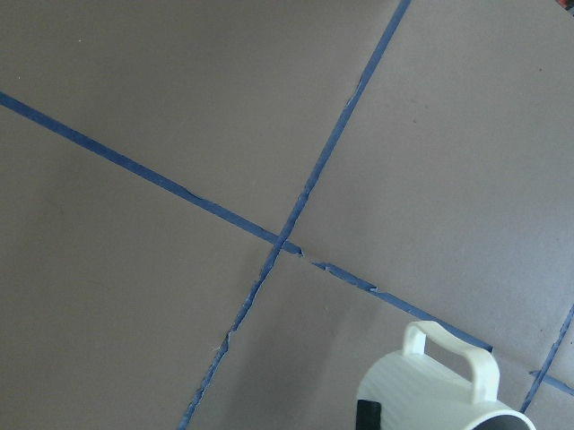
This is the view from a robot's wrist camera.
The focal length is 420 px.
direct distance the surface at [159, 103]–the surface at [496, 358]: 49.1 cm
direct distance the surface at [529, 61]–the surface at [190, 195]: 41.9 cm
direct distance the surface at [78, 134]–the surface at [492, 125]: 44.2 cm
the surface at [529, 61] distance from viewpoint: 48.7 cm
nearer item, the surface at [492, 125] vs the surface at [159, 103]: the surface at [159, 103]
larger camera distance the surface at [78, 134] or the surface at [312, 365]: the surface at [312, 365]
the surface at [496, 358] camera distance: 51.7 cm
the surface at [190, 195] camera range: 40.9 cm
